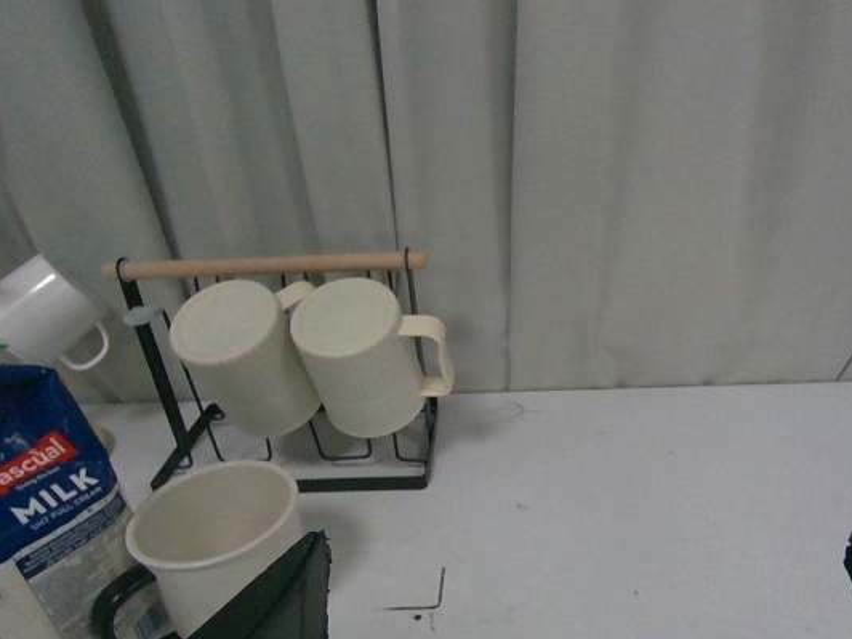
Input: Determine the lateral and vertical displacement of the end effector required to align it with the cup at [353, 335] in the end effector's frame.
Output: 11.7 cm left, 11.4 cm down.
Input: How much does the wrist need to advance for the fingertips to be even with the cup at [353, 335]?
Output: 31.8 cm.
